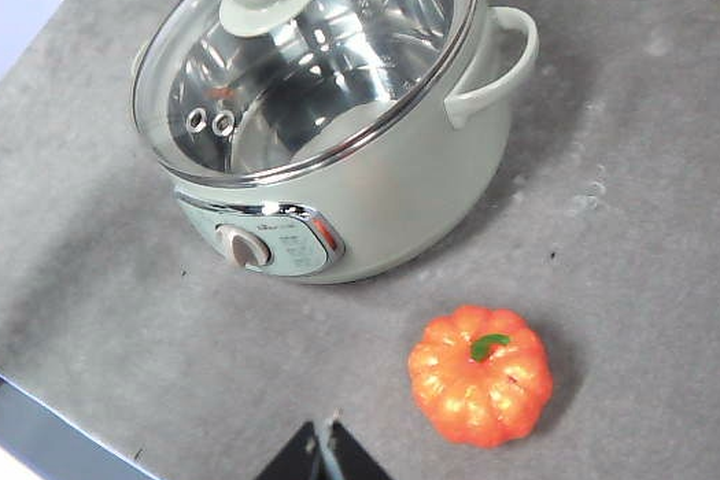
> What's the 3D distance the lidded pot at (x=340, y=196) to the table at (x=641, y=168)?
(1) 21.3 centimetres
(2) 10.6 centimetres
1
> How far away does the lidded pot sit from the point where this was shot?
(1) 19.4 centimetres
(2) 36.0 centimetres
2
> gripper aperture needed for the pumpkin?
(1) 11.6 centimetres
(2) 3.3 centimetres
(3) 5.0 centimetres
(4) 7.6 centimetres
4
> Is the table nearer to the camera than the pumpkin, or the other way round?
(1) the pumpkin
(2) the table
1
